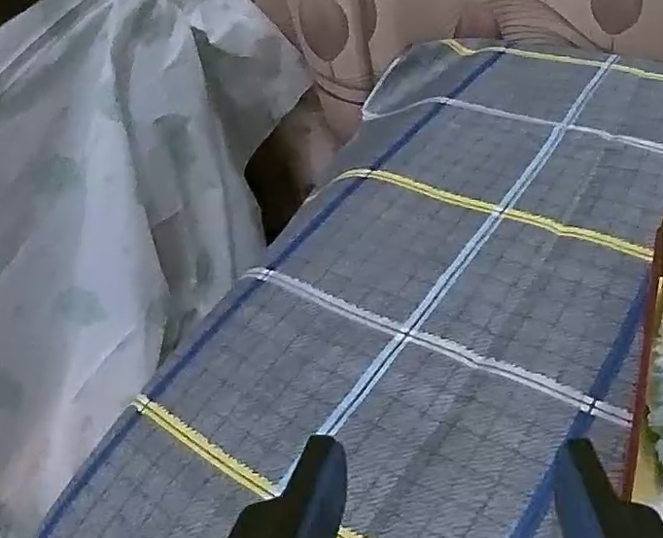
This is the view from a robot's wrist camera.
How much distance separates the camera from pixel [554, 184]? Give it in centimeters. Somewhere near 36.6 cm.
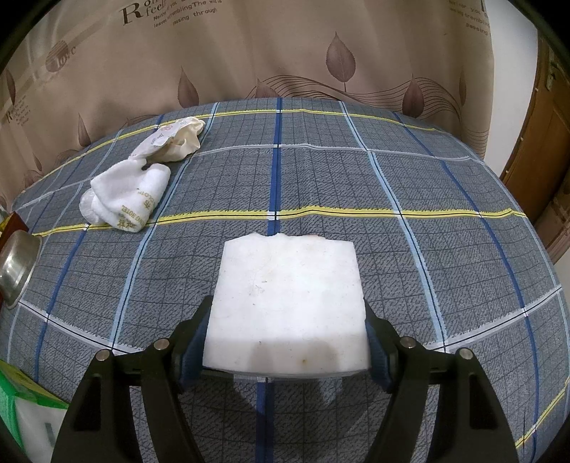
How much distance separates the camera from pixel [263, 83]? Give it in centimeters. Somewhere near 31.0 cm.
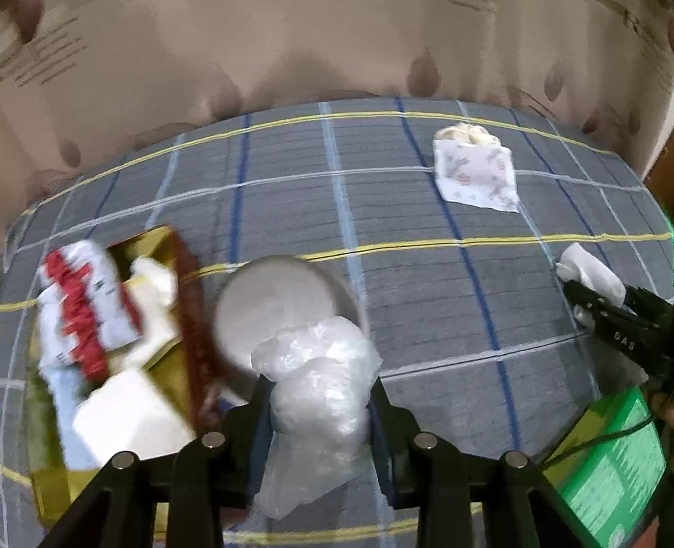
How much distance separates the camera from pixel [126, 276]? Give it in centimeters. Somewhere near 22.9 cm.
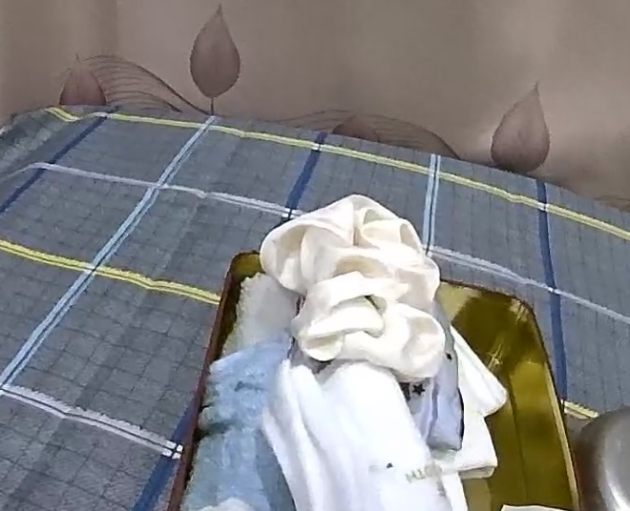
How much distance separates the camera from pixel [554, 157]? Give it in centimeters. Somewhere near 51.0 cm.
